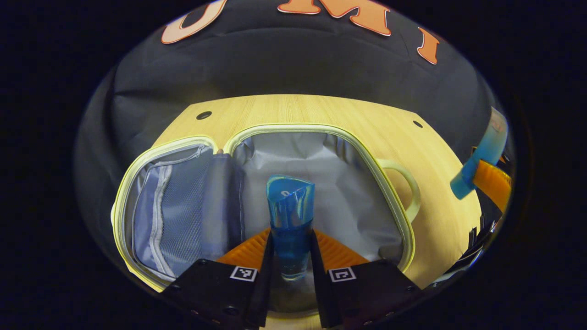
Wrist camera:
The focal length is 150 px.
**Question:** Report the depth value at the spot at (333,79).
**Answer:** 44.6 cm.

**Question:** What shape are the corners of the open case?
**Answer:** The corners of the case are rounded.

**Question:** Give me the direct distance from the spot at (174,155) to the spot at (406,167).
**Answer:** 53.9 cm.

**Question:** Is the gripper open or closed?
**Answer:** It is partly closed, with its fingers around a blue object.

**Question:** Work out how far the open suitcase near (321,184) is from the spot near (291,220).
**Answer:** 15.4 cm.

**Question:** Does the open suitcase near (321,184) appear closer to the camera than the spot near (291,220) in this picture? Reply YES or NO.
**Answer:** NO.

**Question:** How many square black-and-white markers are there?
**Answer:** Two.

